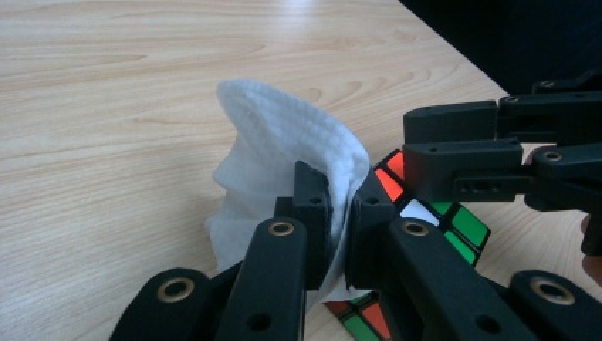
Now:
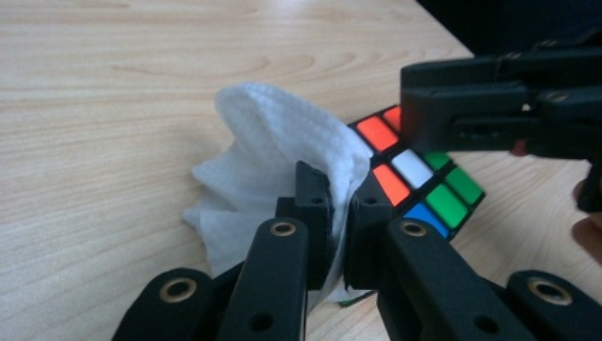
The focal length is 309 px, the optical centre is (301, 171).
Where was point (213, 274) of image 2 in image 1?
hidden
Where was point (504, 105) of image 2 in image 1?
[505, 160]
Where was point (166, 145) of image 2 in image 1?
[186, 195]
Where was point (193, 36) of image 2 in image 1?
[206, 80]
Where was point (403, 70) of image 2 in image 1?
[406, 115]
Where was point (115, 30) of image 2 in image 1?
[134, 82]
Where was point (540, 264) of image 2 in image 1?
hidden
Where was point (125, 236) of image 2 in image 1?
hidden
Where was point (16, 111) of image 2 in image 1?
[51, 173]
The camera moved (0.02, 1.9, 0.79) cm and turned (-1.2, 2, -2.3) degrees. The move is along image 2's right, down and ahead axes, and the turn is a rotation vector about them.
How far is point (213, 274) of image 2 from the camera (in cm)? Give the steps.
Same point in image 1: hidden, so can't triangulate
Depth ~ 10.6 cm
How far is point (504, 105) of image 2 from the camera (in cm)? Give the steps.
Same point in image 1: (505, 160)
Lens distortion: small
With the camera's turn undone = (505, 160) rotated by (1.2, -2, 2.3) degrees = (490, 162)
Disparity in y = 162 - 105 = 57 px
Pixels from centre = 162 - 171 = -9 px
Depth = (focal length * move down - pixels from centre * move ahead) / disparity = (309 * 1.9 - (-9) * 0.79) / 57 = (587.1 - (-7.11)) / 57 = 594.21 / 57 = 10.4 cm
